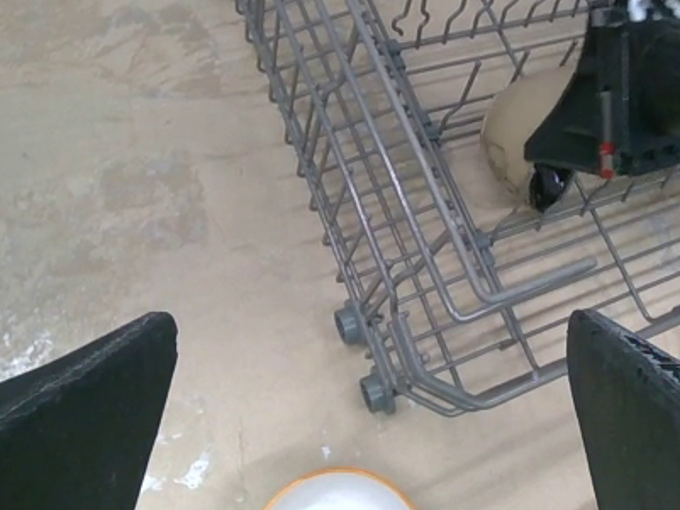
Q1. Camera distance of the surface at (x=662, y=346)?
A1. 54cm

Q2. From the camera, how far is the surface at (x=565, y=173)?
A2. 49cm

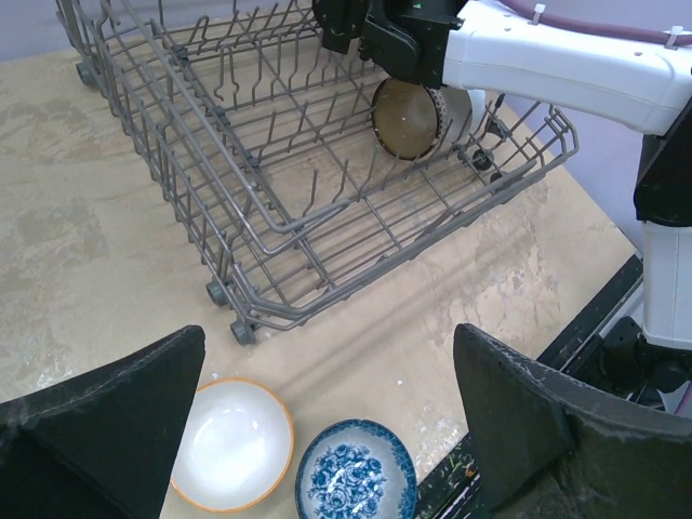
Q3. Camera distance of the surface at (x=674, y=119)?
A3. 30cm

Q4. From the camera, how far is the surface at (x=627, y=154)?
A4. 72cm

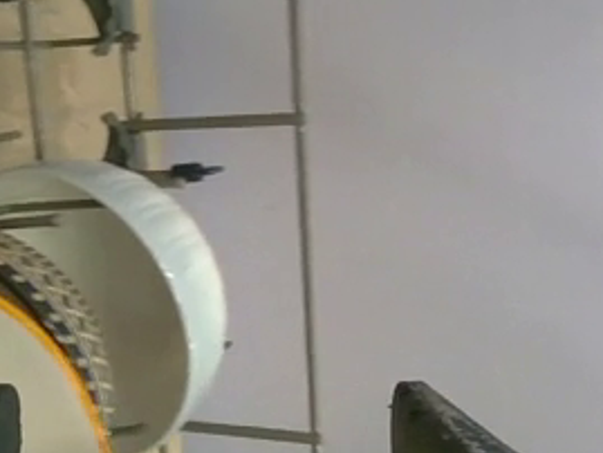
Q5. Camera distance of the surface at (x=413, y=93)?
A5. 58cm

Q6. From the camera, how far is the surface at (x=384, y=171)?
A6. 60cm

